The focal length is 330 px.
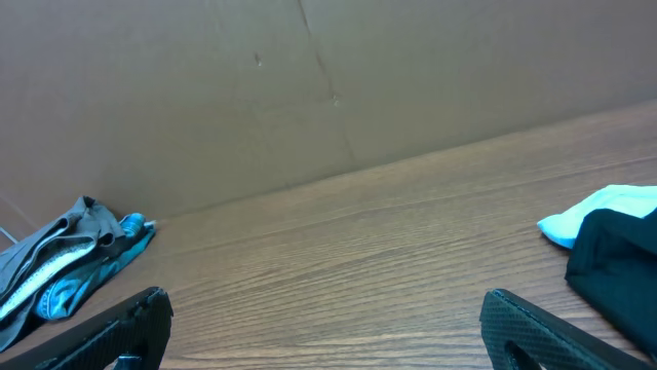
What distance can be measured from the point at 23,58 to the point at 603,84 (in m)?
1.020

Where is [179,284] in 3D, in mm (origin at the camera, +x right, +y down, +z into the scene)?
(-219, 150, 495)

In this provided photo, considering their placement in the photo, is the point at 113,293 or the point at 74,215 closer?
the point at 113,293

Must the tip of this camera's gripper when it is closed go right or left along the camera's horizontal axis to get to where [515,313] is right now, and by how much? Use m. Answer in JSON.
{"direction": "right", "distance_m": 0.045}

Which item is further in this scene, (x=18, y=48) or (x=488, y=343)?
(x=18, y=48)

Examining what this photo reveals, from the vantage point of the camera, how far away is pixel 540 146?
0.504 meters

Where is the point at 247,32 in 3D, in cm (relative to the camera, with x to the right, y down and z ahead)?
(-13.0, -25.3, 55.6)

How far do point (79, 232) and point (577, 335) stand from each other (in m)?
0.666

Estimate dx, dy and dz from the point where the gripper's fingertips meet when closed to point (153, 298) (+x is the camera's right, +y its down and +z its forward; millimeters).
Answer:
(-45, -5, -8)

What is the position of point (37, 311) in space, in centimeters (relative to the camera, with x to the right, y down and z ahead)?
(-44.1, 19.6, 50.5)

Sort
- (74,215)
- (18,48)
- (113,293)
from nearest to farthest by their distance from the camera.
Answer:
(113,293), (74,215), (18,48)

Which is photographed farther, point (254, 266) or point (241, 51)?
point (241, 51)

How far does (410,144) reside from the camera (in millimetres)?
620

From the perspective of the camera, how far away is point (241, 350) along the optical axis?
1.112ft

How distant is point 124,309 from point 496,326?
0.092 metres

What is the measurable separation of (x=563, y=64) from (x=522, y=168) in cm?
20.5

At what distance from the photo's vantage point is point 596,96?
54.2cm

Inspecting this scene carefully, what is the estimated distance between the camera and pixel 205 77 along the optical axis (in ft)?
1.964

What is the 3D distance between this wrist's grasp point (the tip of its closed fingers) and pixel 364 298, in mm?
270

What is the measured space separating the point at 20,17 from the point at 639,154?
3.198 ft

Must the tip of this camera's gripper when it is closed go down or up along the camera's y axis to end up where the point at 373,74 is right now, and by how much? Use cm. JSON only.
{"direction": "up", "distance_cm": 22.1}

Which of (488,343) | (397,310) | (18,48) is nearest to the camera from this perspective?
(488,343)

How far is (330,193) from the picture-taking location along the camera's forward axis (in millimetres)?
598

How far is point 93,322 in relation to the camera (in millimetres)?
69

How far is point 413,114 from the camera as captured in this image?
1.942ft

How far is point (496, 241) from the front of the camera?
358 mm

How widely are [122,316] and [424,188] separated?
1.553 ft
